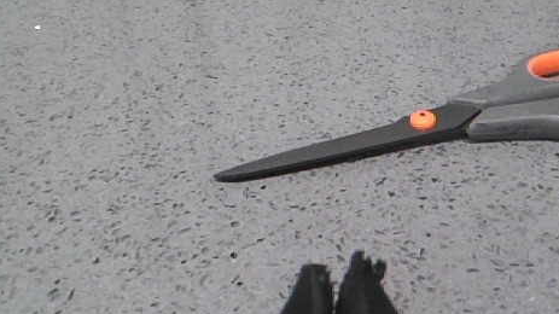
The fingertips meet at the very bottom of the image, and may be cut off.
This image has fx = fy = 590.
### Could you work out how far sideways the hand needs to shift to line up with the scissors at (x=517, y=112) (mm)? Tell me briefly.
72 mm right, more or less.

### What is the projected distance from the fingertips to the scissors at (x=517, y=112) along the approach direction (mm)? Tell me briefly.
Roughly 120 mm ahead of the tips.

